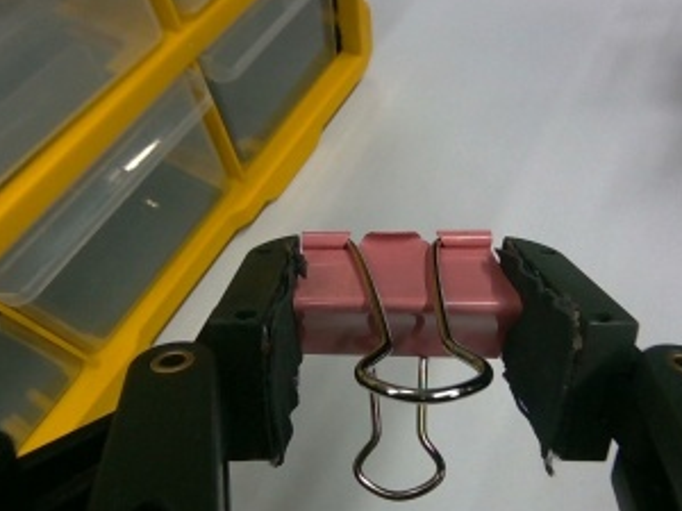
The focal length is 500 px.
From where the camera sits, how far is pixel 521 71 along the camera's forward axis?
0.340 m

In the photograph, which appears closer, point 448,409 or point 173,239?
point 448,409

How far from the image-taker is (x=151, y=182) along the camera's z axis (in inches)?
8.80

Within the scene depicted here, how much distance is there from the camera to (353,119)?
331mm

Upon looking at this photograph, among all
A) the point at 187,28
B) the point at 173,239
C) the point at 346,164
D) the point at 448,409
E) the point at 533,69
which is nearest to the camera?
the point at 187,28

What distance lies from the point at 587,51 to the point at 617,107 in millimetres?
56

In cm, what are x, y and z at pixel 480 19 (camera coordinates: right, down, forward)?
(10.6, -17.9, 37.2)

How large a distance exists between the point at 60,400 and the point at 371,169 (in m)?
0.207

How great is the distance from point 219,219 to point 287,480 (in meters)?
0.137

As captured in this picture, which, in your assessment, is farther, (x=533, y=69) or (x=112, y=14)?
(x=533, y=69)

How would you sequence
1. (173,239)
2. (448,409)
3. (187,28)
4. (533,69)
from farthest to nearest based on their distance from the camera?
(533,69) → (173,239) → (448,409) → (187,28)

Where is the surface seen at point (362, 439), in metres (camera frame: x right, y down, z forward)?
(0.010, 0.086, 0.229)

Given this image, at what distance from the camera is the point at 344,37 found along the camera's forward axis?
31.8 centimetres

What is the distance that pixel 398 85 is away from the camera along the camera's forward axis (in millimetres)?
344

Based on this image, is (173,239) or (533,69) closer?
(173,239)

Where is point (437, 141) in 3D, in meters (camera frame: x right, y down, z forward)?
(0.062, -0.073, 0.315)

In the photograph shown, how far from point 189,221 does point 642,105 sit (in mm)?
292

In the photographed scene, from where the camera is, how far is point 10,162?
0.536ft

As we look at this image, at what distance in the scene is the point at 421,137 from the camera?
12.55 inches

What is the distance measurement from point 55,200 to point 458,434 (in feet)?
0.631

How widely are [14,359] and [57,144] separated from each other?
0.288ft

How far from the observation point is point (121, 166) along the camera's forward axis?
7.53 inches

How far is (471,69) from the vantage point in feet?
1.134
